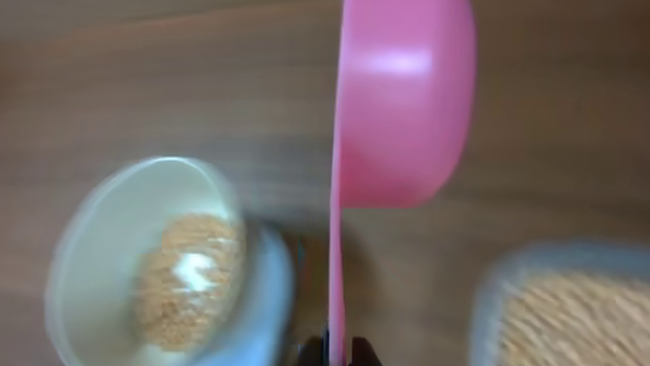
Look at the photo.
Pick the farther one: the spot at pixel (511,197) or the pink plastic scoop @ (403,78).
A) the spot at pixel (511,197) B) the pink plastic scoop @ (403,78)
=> A
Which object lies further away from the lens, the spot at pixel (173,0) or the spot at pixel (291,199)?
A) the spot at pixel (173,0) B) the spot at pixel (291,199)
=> A
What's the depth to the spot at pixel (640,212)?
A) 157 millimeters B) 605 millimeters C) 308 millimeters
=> C
